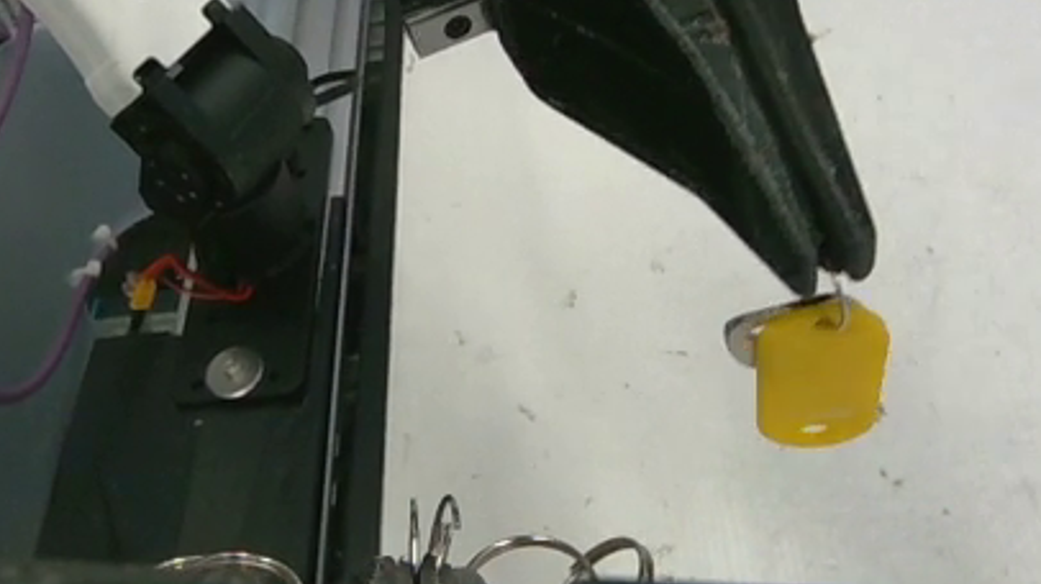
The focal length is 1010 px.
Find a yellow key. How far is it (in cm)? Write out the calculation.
Location: (821, 349)
Endpoints: (757, 371), (883, 371)
Apparent size = 883 - 757 = 126 px
Actual size ≈ 2.0 cm
Distance from the camera = focal length * actual size / apparent size = 1010 * 2.0 / 126 = 16.0 cm
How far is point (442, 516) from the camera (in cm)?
42.6
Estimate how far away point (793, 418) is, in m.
0.175
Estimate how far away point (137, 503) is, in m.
0.467
